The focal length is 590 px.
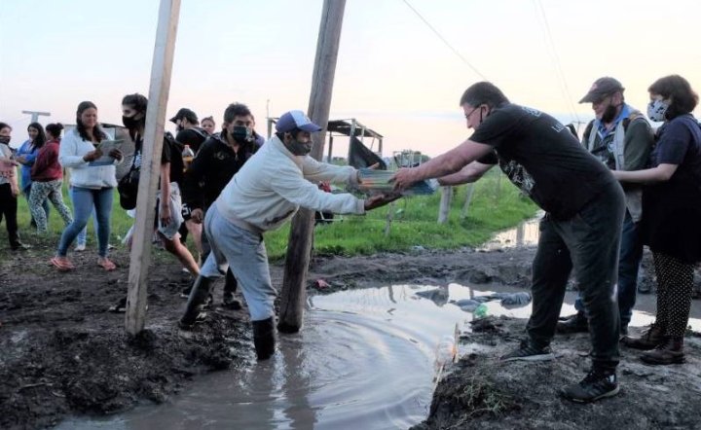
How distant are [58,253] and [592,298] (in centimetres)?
609

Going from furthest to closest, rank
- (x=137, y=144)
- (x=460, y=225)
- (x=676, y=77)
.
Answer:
(x=460, y=225) > (x=137, y=144) > (x=676, y=77)

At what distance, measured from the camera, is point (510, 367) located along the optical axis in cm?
411

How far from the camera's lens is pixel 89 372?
4.10 metres

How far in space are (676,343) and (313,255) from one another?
5.45m

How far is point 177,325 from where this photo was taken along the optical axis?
505 centimetres

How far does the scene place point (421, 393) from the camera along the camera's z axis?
439 cm

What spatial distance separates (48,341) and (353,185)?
254cm

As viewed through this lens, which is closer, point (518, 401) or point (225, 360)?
point (518, 401)

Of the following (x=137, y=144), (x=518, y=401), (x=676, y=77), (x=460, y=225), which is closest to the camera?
(x=518, y=401)

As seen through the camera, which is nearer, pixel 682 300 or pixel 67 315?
pixel 682 300

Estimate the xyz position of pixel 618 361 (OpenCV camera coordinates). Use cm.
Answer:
(167, 91, 369)

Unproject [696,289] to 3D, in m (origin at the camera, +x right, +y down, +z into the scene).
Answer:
(4.45, 0.96, 7.62)

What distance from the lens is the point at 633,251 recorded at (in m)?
4.73

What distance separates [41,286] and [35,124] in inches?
189

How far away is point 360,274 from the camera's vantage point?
321 inches

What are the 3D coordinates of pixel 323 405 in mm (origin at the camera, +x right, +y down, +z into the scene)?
(-189, 1345, 4184)

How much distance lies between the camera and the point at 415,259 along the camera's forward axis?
945 centimetres

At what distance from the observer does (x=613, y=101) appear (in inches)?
180

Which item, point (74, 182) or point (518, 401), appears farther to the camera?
point (74, 182)

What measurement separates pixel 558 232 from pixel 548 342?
0.96 m

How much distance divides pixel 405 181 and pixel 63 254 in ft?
16.5

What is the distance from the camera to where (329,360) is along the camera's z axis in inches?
197
